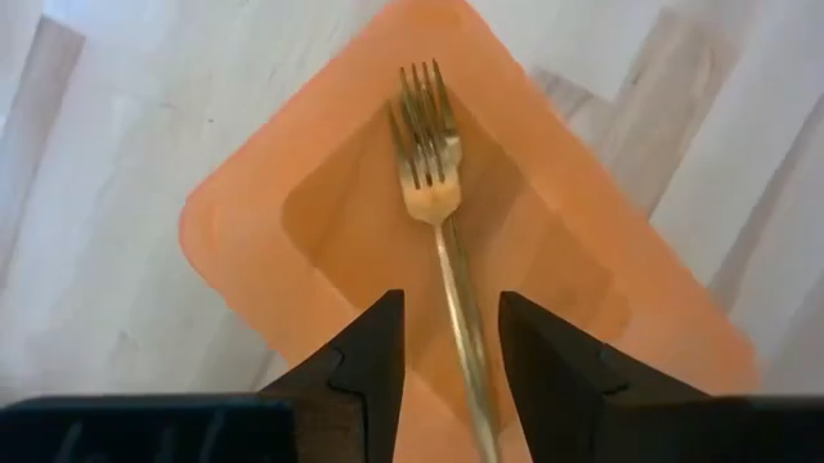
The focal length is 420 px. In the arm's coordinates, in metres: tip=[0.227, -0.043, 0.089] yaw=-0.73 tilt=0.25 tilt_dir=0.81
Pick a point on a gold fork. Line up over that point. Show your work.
Gold fork: pixel (435, 211)
Spot straight below the gripper: (435, 254)
Error right in the image ≈ 0.000 m
Error up in the image ≈ 0.021 m
Image right, in the arm's axes = (cos(yaw), sin(yaw)) = (cos(-0.73), sin(-0.73)) = (0.745, -0.667)
Image up, in the arm's axes = (-sin(yaw), cos(yaw)) = (0.667, 0.745)
Move = error right × image right + error up × image up = 0.000 × (0.745, -0.667) + 0.021 × (0.667, 0.745) = (0.014, 0.016) m
New position = tip + move = (0.227, -0.043) + (0.014, 0.016) = (0.241, -0.027) m
Length of the move = √(0.014² + 0.016²) = 0.021 m
Lined up to begin with (within 0.02 m)? 0.021 ≥ 0.02, so no
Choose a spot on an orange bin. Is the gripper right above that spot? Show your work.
Orange bin: pixel (322, 220)
Spot straight below the gripper: (435, 254)
Error right in the image ≈ -0.056 m
Error up in the image ≈ 0.017 m
Image right, in the arm's axes = (cos(yaw), sin(yaw)) = (cos(-0.73), sin(-0.73)) = (0.745, -0.667)
Image up, in the arm's axes = (-sin(yaw), cos(yaw)) = (0.667, 0.745)
Move = error right × image right + error up × image up = -0.056 × (0.745, -0.667) + 0.017 × (0.667, 0.745) = (-0.030, 0.050) m
New position = tip + move = (0.227, -0.043) + (-0.030, 0.050) = (0.197, 0.007) m
Length of the move = √((-0.030)² + 0.050²) = 0.058 m
Lined up (within 0.02 m)? 0.058 ≥ 0.02, so no
